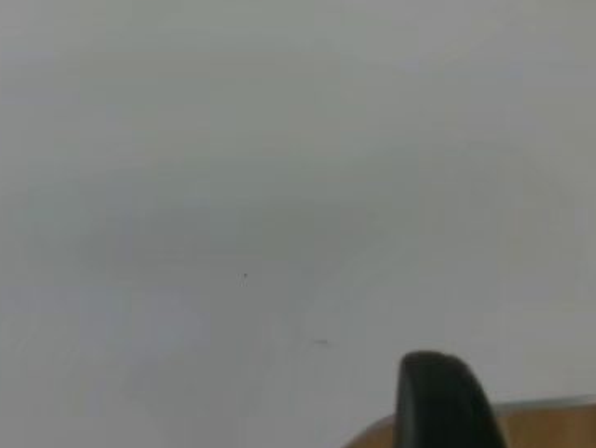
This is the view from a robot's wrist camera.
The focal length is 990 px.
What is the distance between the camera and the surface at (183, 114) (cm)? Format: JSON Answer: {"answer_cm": 51.4}
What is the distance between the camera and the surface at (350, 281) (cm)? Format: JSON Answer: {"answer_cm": 48.8}
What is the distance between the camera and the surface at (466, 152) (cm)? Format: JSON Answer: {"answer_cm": 52.2}
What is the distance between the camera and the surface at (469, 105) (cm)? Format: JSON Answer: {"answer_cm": 53.4}
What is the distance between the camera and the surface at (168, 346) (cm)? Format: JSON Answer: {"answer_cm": 46.6}
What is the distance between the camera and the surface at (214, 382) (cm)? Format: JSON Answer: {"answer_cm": 46.2}
